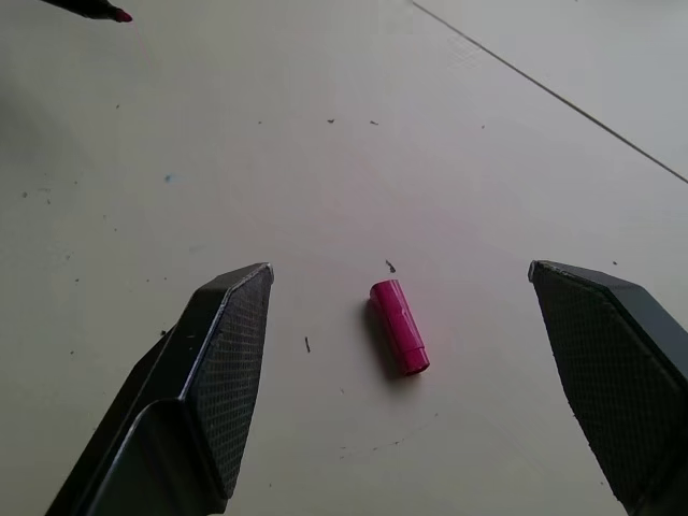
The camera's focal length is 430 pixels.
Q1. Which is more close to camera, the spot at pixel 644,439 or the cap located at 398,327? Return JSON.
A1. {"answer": "spot at pixel 644,439"}

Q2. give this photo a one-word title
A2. tabletop

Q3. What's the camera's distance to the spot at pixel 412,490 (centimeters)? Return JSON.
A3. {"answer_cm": 12.1}

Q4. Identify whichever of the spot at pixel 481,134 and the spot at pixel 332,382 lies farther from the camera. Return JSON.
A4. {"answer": "spot at pixel 481,134"}

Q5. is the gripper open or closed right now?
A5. it's open, with a wide gap between the two fingers.

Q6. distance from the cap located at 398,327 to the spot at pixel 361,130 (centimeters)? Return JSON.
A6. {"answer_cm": 11.1}

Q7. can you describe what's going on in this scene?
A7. two black gripper fingers with textured inner pads reach in over a pale, scuffed surface. a small pink-red marker cap lies between them, and the red tip of a dark marker pokes in at the top left. there are little dark specks scattered around and a thin dark line crossing the upper right.

